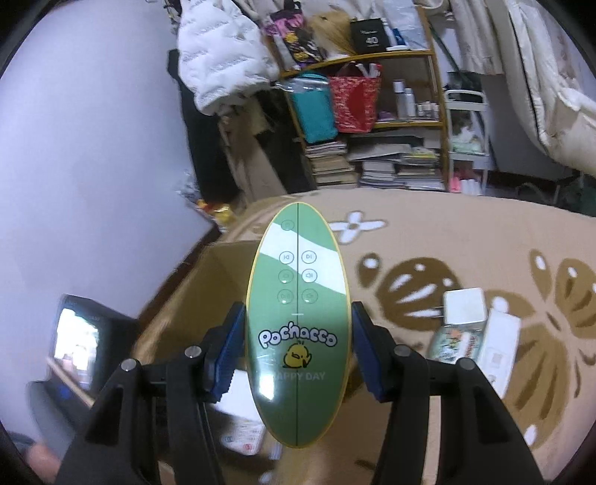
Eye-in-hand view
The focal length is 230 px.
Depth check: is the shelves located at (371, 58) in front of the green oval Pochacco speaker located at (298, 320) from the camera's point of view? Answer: no
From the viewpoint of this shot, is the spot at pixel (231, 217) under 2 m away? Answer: yes
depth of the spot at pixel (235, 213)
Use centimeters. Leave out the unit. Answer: 116.3
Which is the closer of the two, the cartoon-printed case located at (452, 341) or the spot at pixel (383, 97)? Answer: cartoon-printed case located at (452, 341)
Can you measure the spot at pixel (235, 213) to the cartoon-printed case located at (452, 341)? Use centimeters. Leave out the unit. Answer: 112.7
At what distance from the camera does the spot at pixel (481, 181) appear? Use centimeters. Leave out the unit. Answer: 84.1
